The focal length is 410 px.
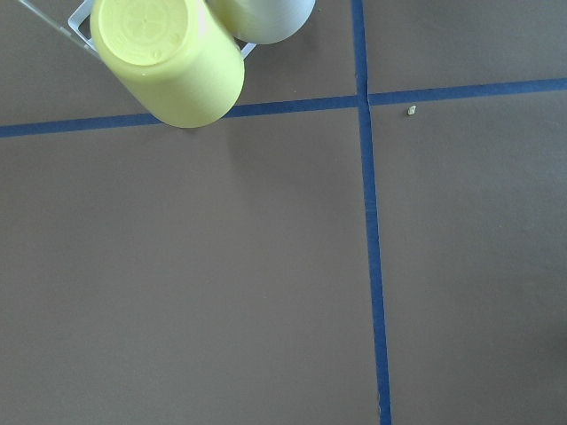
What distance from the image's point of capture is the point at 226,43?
0.772 ft

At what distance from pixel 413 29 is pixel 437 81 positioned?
47 millimetres

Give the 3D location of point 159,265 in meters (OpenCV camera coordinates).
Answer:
(-0.108, 0.046, 0.359)

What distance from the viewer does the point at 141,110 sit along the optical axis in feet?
1.171

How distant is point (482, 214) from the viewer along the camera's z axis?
0.345 meters

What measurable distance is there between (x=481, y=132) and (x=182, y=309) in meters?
0.294

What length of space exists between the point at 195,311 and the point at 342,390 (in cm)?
14.3

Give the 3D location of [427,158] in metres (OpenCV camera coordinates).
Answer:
(0.120, -0.045, 0.346)

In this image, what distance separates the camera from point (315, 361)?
35.4 cm

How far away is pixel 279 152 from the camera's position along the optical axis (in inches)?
13.87

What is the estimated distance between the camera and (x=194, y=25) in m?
0.197

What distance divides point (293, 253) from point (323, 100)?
0.433 ft

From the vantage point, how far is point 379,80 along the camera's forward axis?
347 millimetres

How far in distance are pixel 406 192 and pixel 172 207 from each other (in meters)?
0.200

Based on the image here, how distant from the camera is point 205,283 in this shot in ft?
1.172

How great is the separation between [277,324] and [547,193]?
252mm

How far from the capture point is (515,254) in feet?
1.129

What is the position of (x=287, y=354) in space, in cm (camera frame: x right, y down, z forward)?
(0.3, 12.2, 35.5)
